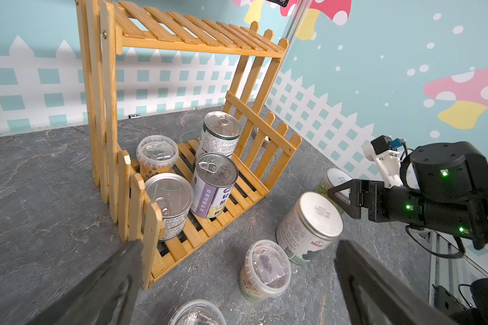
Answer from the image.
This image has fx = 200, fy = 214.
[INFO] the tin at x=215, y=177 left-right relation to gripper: Left.
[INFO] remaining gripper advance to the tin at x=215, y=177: 20.7 cm.
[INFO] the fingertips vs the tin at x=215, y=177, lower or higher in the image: Lower.
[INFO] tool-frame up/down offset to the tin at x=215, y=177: 11.3 cm down.
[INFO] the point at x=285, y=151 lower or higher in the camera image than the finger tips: Higher.
